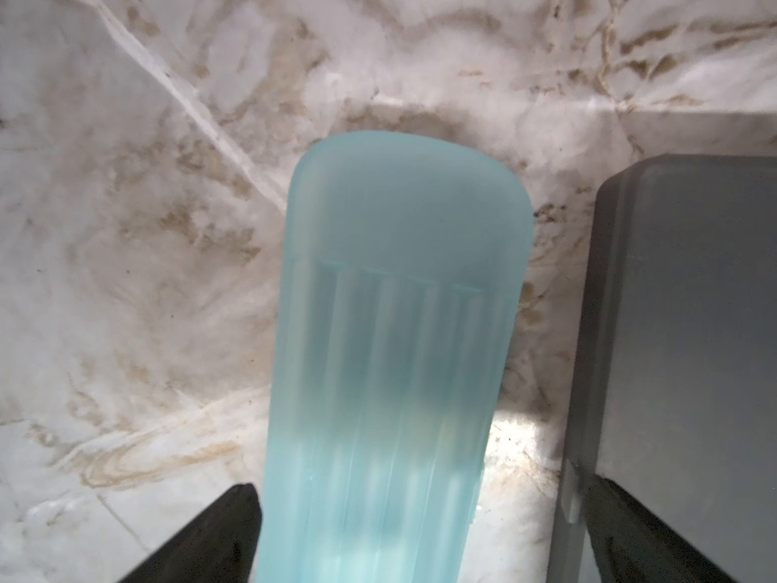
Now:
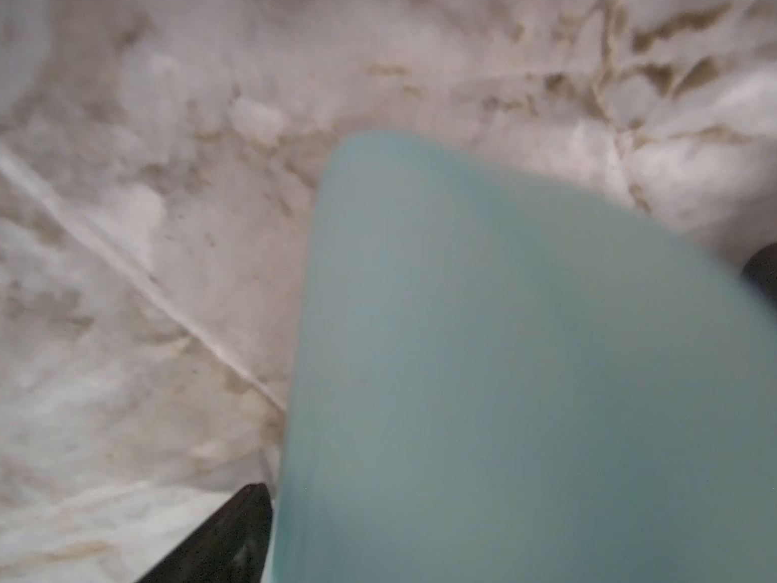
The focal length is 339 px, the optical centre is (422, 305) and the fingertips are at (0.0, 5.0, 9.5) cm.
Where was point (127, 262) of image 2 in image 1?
[290, 205]
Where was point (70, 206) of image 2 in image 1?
[258, 169]
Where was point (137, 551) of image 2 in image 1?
[258, 450]
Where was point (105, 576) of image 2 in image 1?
[227, 476]
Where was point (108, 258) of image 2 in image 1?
[278, 203]
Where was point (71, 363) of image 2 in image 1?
[238, 284]
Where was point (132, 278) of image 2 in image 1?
[289, 215]
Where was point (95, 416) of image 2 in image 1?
[247, 327]
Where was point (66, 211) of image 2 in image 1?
[256, 172]
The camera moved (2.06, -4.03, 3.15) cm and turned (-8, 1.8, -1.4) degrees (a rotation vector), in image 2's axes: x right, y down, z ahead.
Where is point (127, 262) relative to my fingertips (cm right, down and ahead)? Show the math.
Match in image 1: (290, 205)
Lens distortion: small
With the camera's turn undone = (290, 205) rotated by (8, -1.8, 1.4) degrees = (273, 146)
Parallax in x = 273 - 127 = 146 px
Pixels from centre = 273 - 422 = -149 px
Depth = (focal length * move right - pixels from centre * move ahead) / parallax = (339 * 2.06 - (-149) * 3.15) / 146 = (698.34 - (-469.35)) / 146 = 1167.69 / 146 = 8.0 cm
Right of the camera = (x - centre x) * depth / focal length = (127 - 422) * 8.0 / 339 = -7.0 cm
Down from the camera = (y - centre y) * depth / focal length = (262 - 305) * 8.0 / 339 = -1.0 cm
Offset = (right, down, depth) - fingertips = (-7.0, -1.0, 8.0) - (0.0, 5.0, 9.5) = (-7.0, -6.0, -1.5) cm
Between the fingers? no
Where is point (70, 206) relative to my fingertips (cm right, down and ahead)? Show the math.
Match in image 1: (258, 169)
Lens distortion: small
With the camera's turn undone = (258, 169) rotated by (8, -1.8, 1.4) degrees = (237, 103)
Parallax in x = 237 - 70 = 167 px
Pixels from centre = 237 - 422 = -185 px
Depth = (focal length * move right - pixels from centre * move ahead) / parallax = (339 * 2.06 - (-185) * 3.15) / 167 = (698.34 - (-582.75)) / 167 = 1281.09 / 167 = 7.7 cm
Right of the camera = (x - centre x) * depth / focal length = (70 - 422) * 7.7 / 339 = -8.0 cm
Down from the camera = (y - centre y) * depth / focal length = (206 - 305) * 7.7 / 339 = -2.2 cm
Offset = (right, down, depth) - fingertips = (-8.0, -2.2, 7.7) - (0.0, 5.0, 9.5) = (-8.0, -7.2, -1.8) cm
Between the fingers? no
